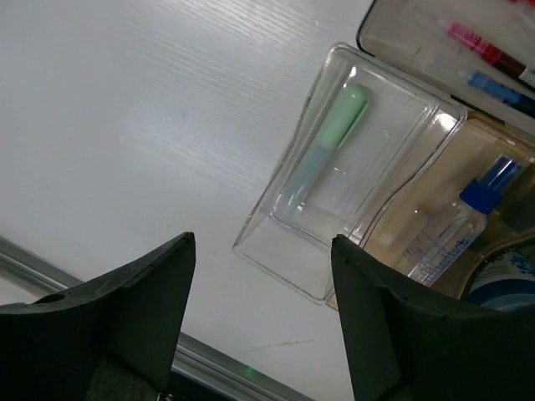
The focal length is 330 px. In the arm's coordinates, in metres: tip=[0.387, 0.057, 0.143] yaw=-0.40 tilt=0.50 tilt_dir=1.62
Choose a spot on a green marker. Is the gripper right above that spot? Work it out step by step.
Green marker: at (349, 104)
Spot straight below the gripper: (306, 155)
Offset right in the image ≈ 0.031 m
Offset up in the image ≈ 0.042 m
Image right, in the arm's axes = (cos(yaw), sin(yaw)) = (cos(-0.40), sin(-0.40)) = (0.921, -0.389)
Image up, in the arm's axes = (-sin(yaw), cos(yaw)) = (0.389, 0.921)
Move = offset right × image right + offset up × image up = 0.031 × (0.921, -0.389) + 0.042 × (0.389, 0.921) = (0.045, 0.027) m
Goal = tip + move = (0.387, 0.057) + (0.045, 0.027) = (0.432, 0.084) m
Distance to move = √(0.045² + 0.027²) = 0.052 m
Lined up (within 0.02 m)? 0.052 ≥ 0.02, so no
